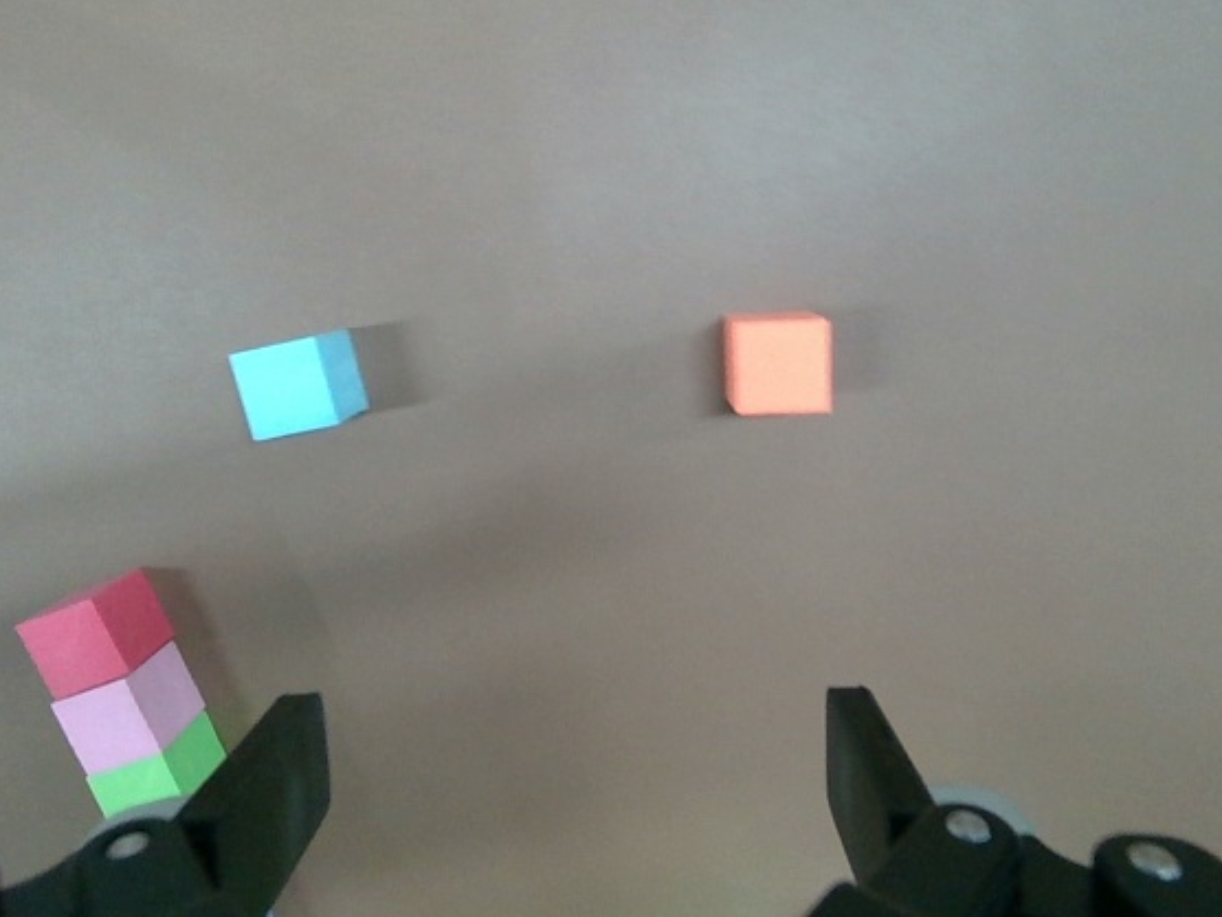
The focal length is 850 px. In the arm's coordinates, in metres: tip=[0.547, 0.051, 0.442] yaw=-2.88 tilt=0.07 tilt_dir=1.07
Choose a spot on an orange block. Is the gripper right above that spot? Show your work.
Orange block: at (774, 350)
Spot straight below the gripper: (645, 372)
Offset right in the picture ≈ 0.083 m
Offset up in the picture ≈ 0.022 m
Picture right, in the arm's axes = (cos(yaw), sin(yaw)) = (cos(-2.88), sin(-2.88)) = (-0.966, -0.259)
Picture up, in the arm's axes = (-sin(yaw), cos(yaw)) = (0.259, -0.966)
Move = offset right × picture right + offset up × picture up = 0.083 × (-0.966, -0.259) + 0.022 × (0.259, -0.966) = (-0.074, -0.043) m
New position = tip + move = (0.547, 0.051) + (-0.074, -0.043) = (0.473, 0.008) m
Length of the move = √((-0.074)² + (-0.043)²) = 0.086 m
Lined up (within 0.02 m)? 0.086 ≥ 0.02, so no
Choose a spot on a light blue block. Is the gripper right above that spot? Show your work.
Light blue block: at (302, 388)
Spot straight below the gripper: (645, 372)
Offset right in the picture ≈ -0.218 m
Offset up in the picture ≈ 0.002 m
Picture right, in the arm's axes = (cos(yaw), sin(yaw)) = (cos(-2.88), sin(-2.88)) = (-0.966, -0.259)
Picture up, in the arm's axes = (-sin(yaw), cos(yaw)) = (0.259, -0.966)
Move = offset right × picture right + offset up × picture up = -0.218 × (-0.966, -0.259) + 0.002 × (0.259, -0.966) = (0.211, 0.055) m
New position = tip + move = (0.547, 0.051) + (0.211, 0.055) = (0.758, 0.106) m
Length of the move = √(0.211² + 0.055²) = 0.218 m
Lined up (within 0.02 m)? 0.218 ≥ 0.02, so no
